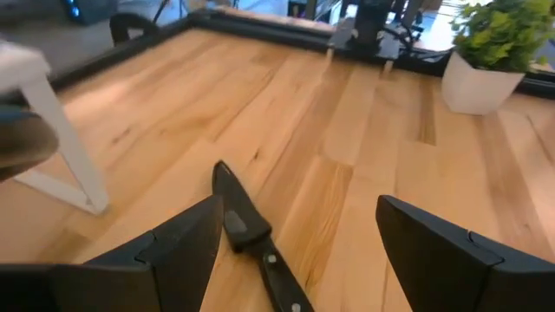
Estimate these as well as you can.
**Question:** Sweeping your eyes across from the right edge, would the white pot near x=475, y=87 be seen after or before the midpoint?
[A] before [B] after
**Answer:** A

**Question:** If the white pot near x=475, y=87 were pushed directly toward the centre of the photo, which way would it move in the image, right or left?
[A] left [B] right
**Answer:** A

